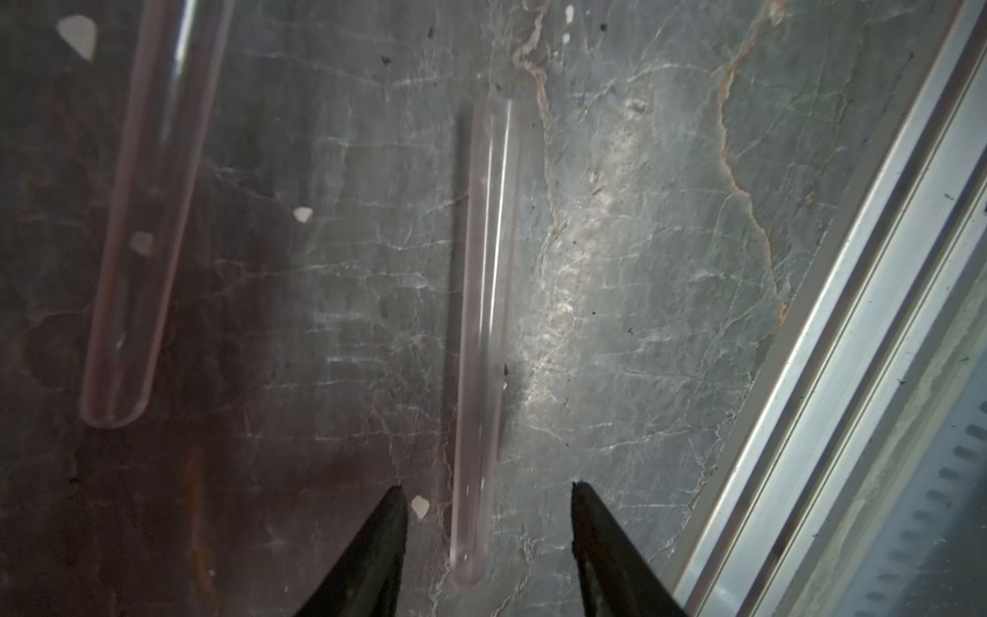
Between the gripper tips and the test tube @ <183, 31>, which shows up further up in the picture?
the test tube @ <183, 31>
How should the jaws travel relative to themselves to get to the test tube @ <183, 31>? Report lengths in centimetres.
8 cm left / 11 cm up / 5 cm forward
